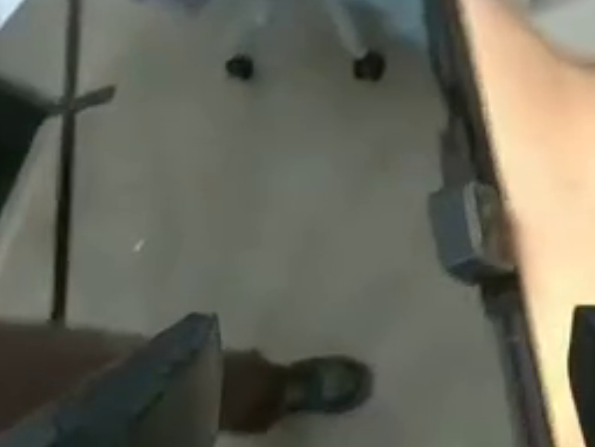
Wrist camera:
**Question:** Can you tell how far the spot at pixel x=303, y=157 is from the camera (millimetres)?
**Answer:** Along the camera's viewing axis, the spot at pixel x=303, y=157 is 1683mm out.

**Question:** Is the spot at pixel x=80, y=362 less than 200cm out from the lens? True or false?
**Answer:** True

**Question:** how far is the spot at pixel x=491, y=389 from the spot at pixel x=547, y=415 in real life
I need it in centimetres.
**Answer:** The vector from the spot at pixel x=547, y=415 to the spot at pixel x=491, y=389 has a length of 91.3cm.

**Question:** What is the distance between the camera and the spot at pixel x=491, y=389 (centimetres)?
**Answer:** From where the picture was taken, the spot at pixel x=491, y=389 is about 126.9cm away.

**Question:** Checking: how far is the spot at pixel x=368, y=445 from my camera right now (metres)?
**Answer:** The spot at pixel x=368, y=445 appears at a camera distance of 1.382m.

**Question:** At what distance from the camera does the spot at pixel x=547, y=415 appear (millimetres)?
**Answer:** From the lens, the spot at pixel x=547, y=415 is about 395mm away.

